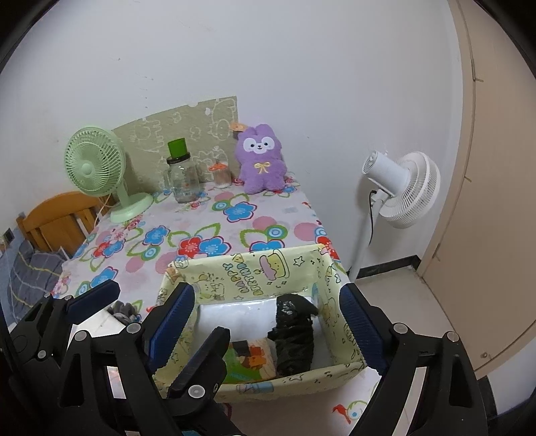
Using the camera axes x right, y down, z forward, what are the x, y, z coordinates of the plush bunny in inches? [-0.3, -6.4, 21.8]
